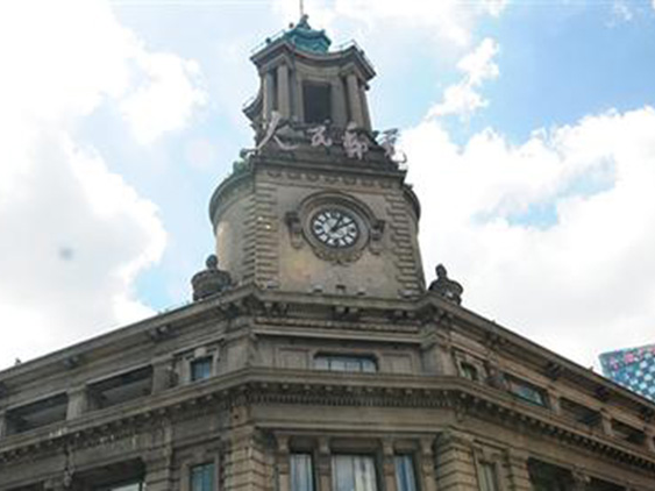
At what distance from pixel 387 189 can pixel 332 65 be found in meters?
11.1

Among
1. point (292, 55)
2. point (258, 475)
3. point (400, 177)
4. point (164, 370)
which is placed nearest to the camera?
point (258, 475)

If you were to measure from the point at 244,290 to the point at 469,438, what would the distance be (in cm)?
931

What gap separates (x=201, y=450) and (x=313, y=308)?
632cm

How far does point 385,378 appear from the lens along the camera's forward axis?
26.9m

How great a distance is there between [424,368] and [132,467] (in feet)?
35.4

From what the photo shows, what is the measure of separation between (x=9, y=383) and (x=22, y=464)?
413 centimetres

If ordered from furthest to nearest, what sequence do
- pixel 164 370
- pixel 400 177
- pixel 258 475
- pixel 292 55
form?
1. pixel 292 55
2. pixel 400 177
3. pixel 164 370
4. pixel 258 475

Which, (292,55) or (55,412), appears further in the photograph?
(292,55)

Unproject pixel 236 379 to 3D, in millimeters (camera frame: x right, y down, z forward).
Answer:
(-2947, 4363, 25982)

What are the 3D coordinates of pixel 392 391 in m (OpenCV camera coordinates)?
(2.20, 4.92, 26.99)

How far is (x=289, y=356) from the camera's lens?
28.0 m

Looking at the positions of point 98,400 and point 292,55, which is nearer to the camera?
point 98,400

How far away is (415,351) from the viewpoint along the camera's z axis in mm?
29190

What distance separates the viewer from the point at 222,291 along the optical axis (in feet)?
96.4

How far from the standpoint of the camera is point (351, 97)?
1628 inches

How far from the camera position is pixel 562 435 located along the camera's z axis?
1249 inches

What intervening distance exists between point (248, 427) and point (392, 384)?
503 cm

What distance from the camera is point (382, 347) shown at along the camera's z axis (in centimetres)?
2891

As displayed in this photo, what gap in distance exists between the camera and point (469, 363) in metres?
30.3

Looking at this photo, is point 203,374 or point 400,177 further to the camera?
point 400,177

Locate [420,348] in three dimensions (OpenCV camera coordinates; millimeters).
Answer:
(3394, 3755, 29190)

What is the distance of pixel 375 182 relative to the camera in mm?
34876
